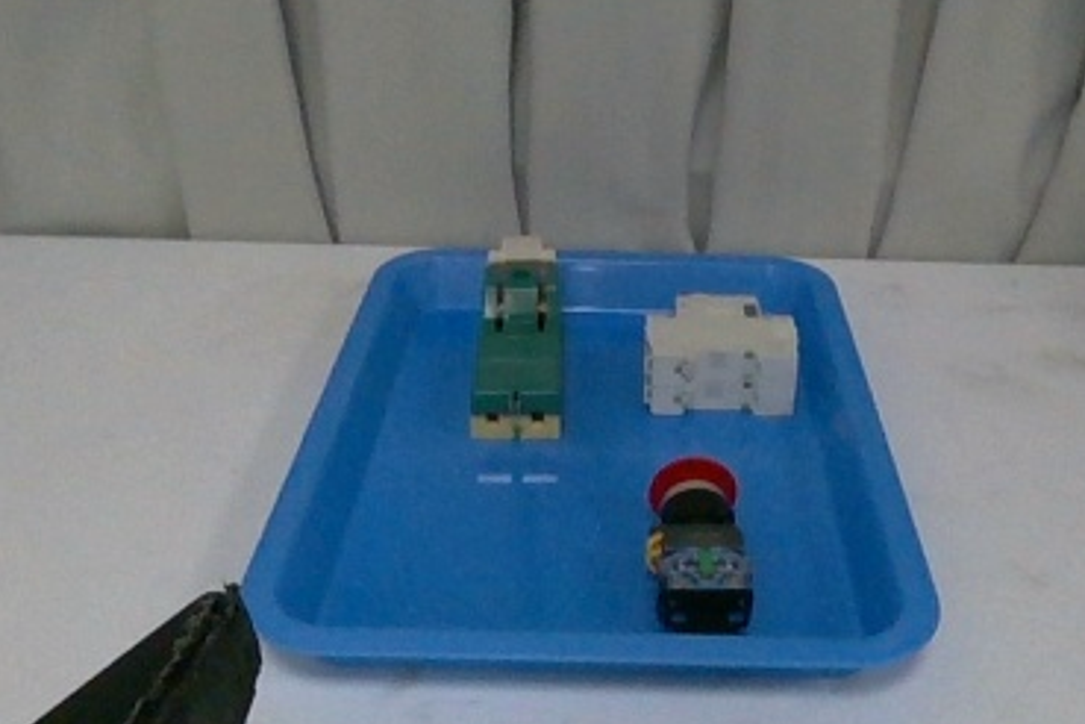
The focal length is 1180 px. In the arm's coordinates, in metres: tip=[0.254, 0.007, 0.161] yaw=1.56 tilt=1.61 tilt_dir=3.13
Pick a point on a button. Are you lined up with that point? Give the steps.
Button: at (695, 548)
Where the gripper would land if lowered straight down: below the picture
Gap right in the picture ≈ 0.033 m
Gap up in the picture ≈ 0.289 m
Picture right, in the arm's axes = (cos(yaw), sin(yaw)) = (cos(1.56), sin(1.56)) = (0.011, 1.000)
Picture up, in the arm's axes = (-sin(yaw), cos(yaw)) = (-1.000, 0.011)
Move = gap right * picture right + gap up * picture up = 0.033 * (0.011, 1.000) + 0.289 * (-1.000, 0.011) = (-0.289, 0.036) m
New position = tip + move = (0.254, 0.007) + (-0.289, 0.036) = (-0.035, 0.043) m
Distance to move = sqrt((-0.289)^2 + 0.036^2) = 0.291 m
Lined up (within 0.02 m)? 0.291 >= 0.02, so no
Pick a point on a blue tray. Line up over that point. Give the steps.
Blue tray: at (374, 560)
Where the gripper would land if lowered straight down: below the picture
Gap right in the picture ≈ -0.101 m
Gap up in the picture ≈ 0.328 m
Picture right, in the arm's axes = (cos(yaw), sin(yaw)) = (cos(1.56), sin(1.56)) = (0.011, 1.000)
Picture up, in the arm's axes = (-sin(yaw), cos(yaw)) = (-1.000, 0.011)
Move = gap right * picture right + gap up * picture up = -0.101 * (0.011, 1.000) + 0.328 * (-1.000, 0.011) = (-0.329, -0.097) m
New position = tip + move = (0.254, 0.007) + (-0.329, -0.097) = (-0.075, -0.090) m
Distance to move = sqrt((-0.329)^2 + (-0.097)^2) = 0.343 m
Already lined up (within 0.02 m)? 0.343 >= 0.02, so no
